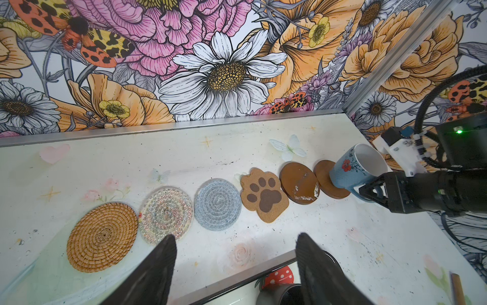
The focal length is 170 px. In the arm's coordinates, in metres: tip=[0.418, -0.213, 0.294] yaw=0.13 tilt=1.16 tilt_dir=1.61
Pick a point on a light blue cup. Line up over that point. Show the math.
Light blue cup: at (353, 169)
Spot straight below the gripper: (205, 281)
Offset right in the image ≈ 0.302 m
Offset up in the image ≈ 0.181 m
Image right, in the arm's axes = (cos(yaw), sin(yaw)) = (cos(0.13), sin(0.13)) = (0.992, 0.130)
Image up, in the arm's axes = (-sin(yaw), cos(yaw)) = (-0.130, 0.992)
Move = offset right × image right + offset up × image up = 0.302 × (0.992, 0.130) + 0.181 × (-0.130, 0.992) = (0.276, 0.219) m
New position = tip + move = (0.418, -0.213) + (0.276, 0.219) = (0.694, 0.006) m
Length of the move = √(0.276² + 0.219²) = 0.352 m
Already lined up (within 0.02 m)? 0.352 ≥ 0.02, so no
